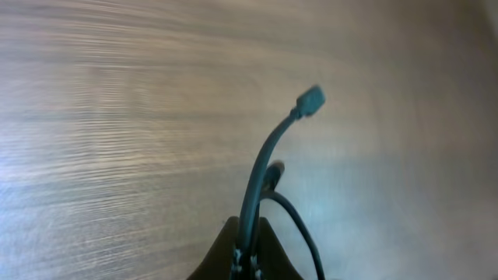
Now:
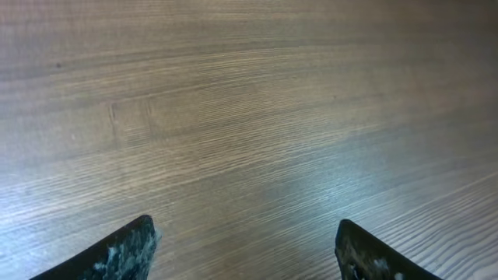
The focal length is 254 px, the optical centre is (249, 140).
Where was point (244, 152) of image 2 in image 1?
[232, 151]
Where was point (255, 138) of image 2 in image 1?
[246, 139]
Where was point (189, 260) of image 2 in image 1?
[148, 260]
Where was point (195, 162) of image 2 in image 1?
[177, 152]
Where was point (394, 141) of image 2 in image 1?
[382, 169]
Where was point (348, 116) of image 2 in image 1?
[345, 134]
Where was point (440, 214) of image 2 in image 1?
[411, 250]
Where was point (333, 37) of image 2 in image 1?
[345, 50]
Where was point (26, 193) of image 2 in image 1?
out of view
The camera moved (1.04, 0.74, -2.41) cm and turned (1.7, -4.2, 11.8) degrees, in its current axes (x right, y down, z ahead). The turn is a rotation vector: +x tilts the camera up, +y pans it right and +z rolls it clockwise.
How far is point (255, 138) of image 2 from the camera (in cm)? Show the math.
Match in image 1: (246, 139)
Lens distortion: small
Without the rotation = (246, 139) rotated by (-1.7, 4.2, -11.8) degrees = (265, 145)
Disparity in x = 265 − 255 = 10 px
Pixels from centre = 265 − 249 = 16 px
Depth = (focal length × move right − pixels from centre × move ahead) / disparity = (254 × 1.04 − 16 × (-2.41)) / 10 = (264.16 − (-38.56)) / 10 = 302.72 / 10 = 30.3 cm
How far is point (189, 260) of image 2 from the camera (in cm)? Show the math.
Match in image 1: (148, 260)
Lens distortion: small
Without the rotation = (148, 260) rotated by (-1.7, 4.2, -11.8) degrees = (194, 283)
Disparity in y = 283 − 260 = 23 px
Pixels from centre = 283 − 140 = 143 px
Depth = (focal length × move down − pixels from centre × move ahead) / disparity = (254 × 0.74 − 143 × (-2.41)) / 23 = (187.96 − (-344.63)) / 23 = 532.59 / 23 = 23.2 cm
